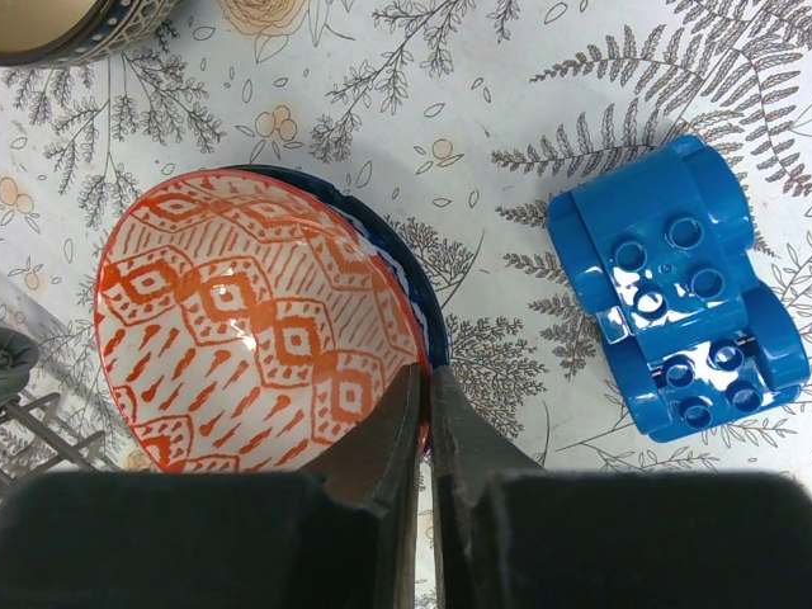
Which side of the blue block seen at [650, 227] is its far side from the gripper, right or left, as the camera sees it?
right
If a curtain were drawn across the photo starting from the left edge, would the red-patterned bowl seen at [256, 330] be hidden before the centre is?
yes
